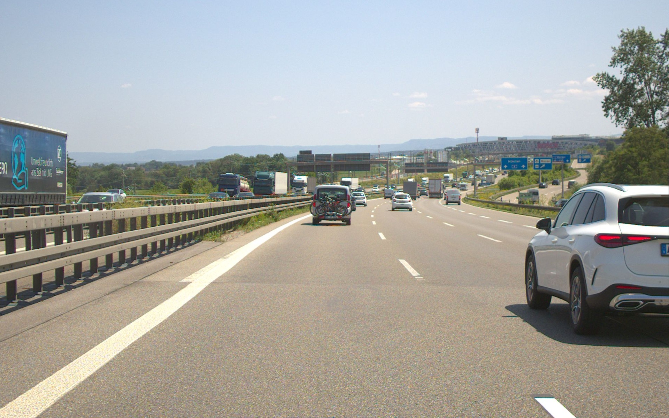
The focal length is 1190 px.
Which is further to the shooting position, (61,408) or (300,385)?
(300,385)

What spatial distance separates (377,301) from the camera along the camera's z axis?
16.4m

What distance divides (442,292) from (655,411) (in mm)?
9618

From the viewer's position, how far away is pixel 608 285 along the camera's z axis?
39.0 feet

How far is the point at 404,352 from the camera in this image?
11.3 meters

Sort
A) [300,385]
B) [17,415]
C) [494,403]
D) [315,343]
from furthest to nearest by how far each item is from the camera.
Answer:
[315,343], [300,385], [494,403], [17,415]

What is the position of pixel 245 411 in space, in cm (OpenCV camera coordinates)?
(-60, 142, 823)

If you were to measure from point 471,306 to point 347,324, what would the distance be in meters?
2.98

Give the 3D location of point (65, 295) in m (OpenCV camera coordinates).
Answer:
(-3.77, 1.27, 16.85)

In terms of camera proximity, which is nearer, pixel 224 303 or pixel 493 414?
pixel 493 414

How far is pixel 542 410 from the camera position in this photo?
8490 millimetres

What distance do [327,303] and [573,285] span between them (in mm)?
3799

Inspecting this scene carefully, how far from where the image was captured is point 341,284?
19269 mm

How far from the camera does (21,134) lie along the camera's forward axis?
44.5m

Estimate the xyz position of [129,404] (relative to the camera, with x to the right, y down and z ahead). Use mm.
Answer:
(-1444, 1408, 8477)

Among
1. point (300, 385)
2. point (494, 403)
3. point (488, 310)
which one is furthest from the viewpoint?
point (488, 310)

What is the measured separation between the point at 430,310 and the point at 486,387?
5.93 meters

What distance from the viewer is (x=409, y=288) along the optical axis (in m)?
18.6

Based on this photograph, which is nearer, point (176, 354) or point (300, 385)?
point (300, 385)

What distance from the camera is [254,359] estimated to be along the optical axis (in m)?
10.7

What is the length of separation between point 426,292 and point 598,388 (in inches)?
336

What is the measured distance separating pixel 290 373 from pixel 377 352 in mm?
1613

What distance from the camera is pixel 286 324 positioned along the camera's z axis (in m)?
13.5
